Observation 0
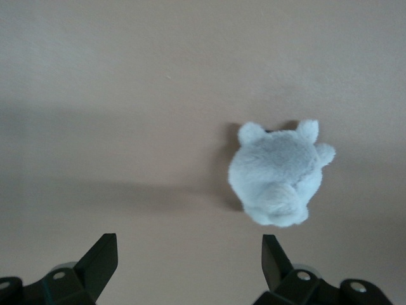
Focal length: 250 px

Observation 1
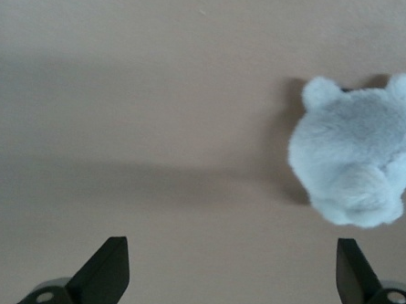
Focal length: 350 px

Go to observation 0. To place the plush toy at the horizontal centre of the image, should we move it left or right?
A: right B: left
B
